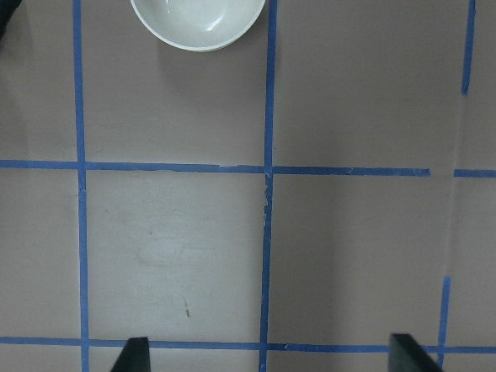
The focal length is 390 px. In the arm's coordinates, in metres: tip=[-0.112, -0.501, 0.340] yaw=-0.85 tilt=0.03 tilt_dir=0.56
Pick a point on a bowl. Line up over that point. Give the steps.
Bowl: pixel (197, 25)
Spot straight below the gripper: (246, 226)
Error right in the picture ≈ -0.054 m
Error up in the picture ≈ 0.250 m
Picture right, in the arm's axes = (cos(yaw), sin(yaw)) = (cos(-0.85), sin(-0.85)) = (0.660, -0.751)
Picture up, in the arm's axes = (-sin(yaw), cos(yaw)) = (0.751, 0.660)
Move = error right × picture right + error up × picture up = -0.054 × (0.660, -0.751) + 0.250 × (0.751, 0.660) = (0.152, 0.206) m
Target = tip + move = (-0.112, -0.501) + (0.152, 0.206) = (0.040, -0.295) m
Length of the move = √(0.152² + 0.206²) = 0.256 m
Lined up to begin with (within 0.02 m)? 0.256 ≥ 0.02, so no
